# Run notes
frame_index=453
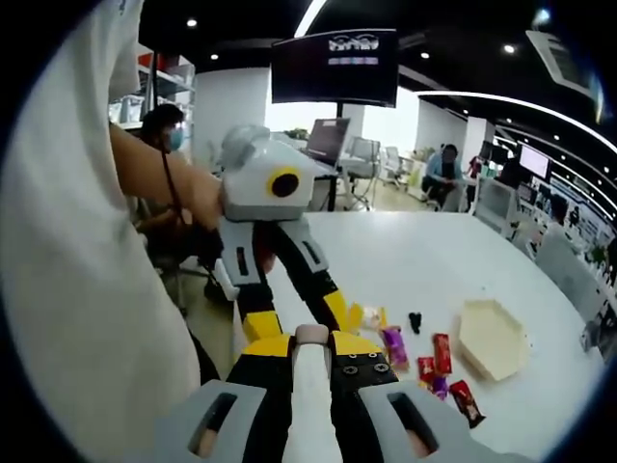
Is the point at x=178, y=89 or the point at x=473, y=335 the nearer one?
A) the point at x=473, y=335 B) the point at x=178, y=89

A

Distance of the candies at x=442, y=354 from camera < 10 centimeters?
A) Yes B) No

B

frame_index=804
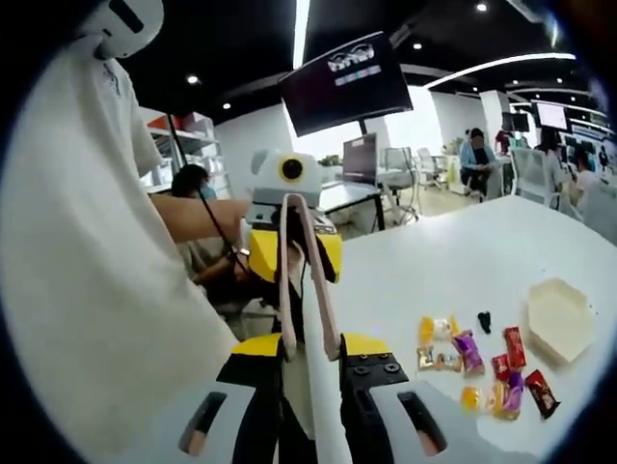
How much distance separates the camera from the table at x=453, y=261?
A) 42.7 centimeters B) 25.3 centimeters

A

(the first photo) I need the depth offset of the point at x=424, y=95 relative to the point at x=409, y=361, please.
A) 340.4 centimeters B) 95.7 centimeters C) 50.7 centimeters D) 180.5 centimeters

A

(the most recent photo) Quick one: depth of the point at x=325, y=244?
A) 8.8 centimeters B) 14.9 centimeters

B

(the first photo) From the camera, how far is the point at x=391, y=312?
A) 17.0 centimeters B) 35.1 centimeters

B

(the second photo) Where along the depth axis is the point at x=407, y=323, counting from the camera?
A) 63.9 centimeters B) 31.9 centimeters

B

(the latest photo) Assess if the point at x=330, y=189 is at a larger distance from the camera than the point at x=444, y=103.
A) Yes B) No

B

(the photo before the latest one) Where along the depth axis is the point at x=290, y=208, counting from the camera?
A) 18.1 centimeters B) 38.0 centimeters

A

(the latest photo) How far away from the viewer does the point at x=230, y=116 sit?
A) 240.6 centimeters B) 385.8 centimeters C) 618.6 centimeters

B

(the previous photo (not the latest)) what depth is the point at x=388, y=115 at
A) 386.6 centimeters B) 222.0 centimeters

A

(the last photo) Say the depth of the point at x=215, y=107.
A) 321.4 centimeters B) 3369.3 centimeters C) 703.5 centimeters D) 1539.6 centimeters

A

